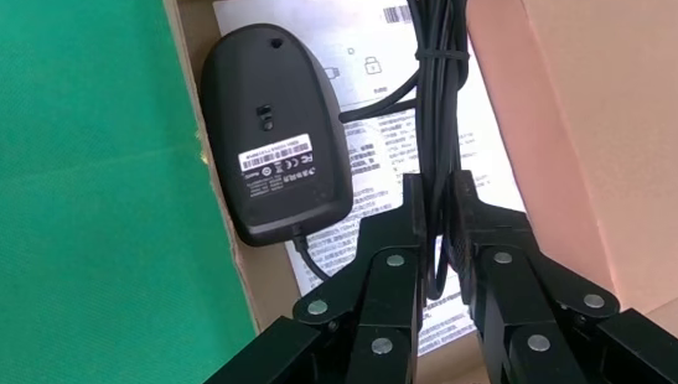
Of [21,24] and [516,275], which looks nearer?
[516,275]

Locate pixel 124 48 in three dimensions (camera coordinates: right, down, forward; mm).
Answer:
(-99, -67, 266)

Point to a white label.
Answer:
[279,157]

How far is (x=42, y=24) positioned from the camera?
0.843 feet

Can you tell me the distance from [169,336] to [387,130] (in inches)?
5.83

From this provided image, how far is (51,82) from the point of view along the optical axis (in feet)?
0.838

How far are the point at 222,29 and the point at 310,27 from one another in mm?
45

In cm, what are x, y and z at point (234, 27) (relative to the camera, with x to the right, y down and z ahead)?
(-5.1, -8.3, 27.8)

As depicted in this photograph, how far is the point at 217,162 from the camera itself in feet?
0.799

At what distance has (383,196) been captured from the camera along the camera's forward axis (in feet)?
0.946

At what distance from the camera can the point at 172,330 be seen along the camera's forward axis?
0.254m

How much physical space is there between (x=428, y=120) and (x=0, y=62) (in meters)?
0.205

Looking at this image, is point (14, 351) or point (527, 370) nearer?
point (527, 370)

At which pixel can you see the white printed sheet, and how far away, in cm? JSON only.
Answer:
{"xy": [372, 56], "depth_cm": 30.0}

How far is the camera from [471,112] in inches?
12.20

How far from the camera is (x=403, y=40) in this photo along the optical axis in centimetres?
30.8

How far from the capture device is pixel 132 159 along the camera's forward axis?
26.0cm

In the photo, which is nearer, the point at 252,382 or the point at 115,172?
the point at 252,382

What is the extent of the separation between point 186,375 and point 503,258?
0.188 m
